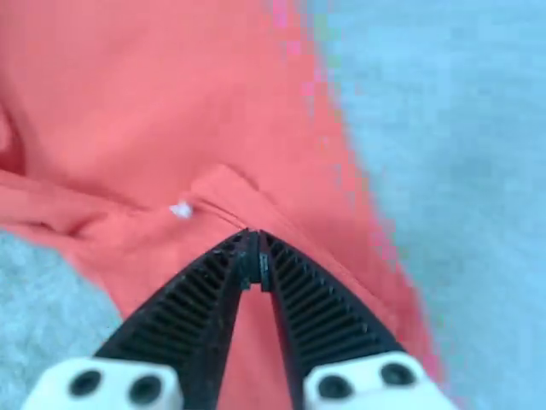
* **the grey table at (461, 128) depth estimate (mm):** 169
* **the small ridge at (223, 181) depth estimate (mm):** 161
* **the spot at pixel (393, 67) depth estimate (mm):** 154
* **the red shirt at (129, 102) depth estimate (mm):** 148
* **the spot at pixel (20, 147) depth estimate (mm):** 154
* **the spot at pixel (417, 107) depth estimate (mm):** 162
